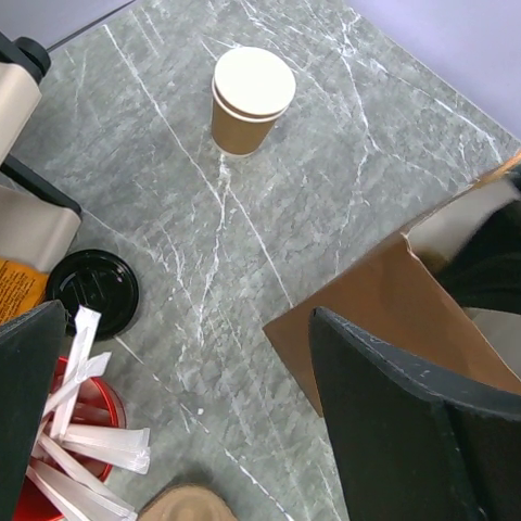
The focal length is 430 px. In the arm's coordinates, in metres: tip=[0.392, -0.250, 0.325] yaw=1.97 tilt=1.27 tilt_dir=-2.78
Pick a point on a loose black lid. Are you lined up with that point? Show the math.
Loose black lid: at (92, 290)
Where the gripper would land if lowered vertically: (159, 393)
Offset right in the image ≈ -0.074 m
Offset up in the image ≈ 0.098 m
Image right, in the arm's axes = (cos(yaw), sin(yaw)) = (cos(1.97), sin(1.97)) = (-0.389, 0.921)
Image up, in the arm's axes = (-sin(yaw), cos(yaw)) = (-0.921, -0.389)
Move = offset right · image right + offset up · image up = -0.074 · (-0.389, 0.921) + 0.098 · (-0.921, -0.389) = (-0.061, -0.106) m
Goal = tip + move = (0.392, -0.250) + (-0.061, -0.106) = (0.331, -0.356) m
Length of the move = √((-0.061)² + (-0.106)²) = 0.122 m
Lined up (within 0.02 m)? 0.122 ≥ 0.02, so no
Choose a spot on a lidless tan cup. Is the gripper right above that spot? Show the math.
Lidless tan cup: at (252, 98)
Where the gripper would land if lowered vertically: (159, 393)
Offset right in the image ≈ 0.078 m
Offset up in the image ≈ 0.286 m
Image right, in the arm's axes = (cos(yaw), sin(yaw)) = (cos(1.97), sin(1.97)) = (-0.389, 0.921)
Image up, in the arm's axes = (-sin(yaw), cos(yaw)) = (-0.921, -0.389)
Move = offset right · image right + offset up · image up = 0.078 · (-0.389, 0.921) + 0.286 · (-0.921, -0.389) = (-0.294, -0.039) m
Goal = tip + move = (0.392, -0.250) + (-0.294, -0.039) = (0.098, -0.289) m
Length of the move = √((-0.294)² + (-0.039)²) = 0.297 m
Lined up (within 0.02 m)? 0.297 ≥ 0.02, so no
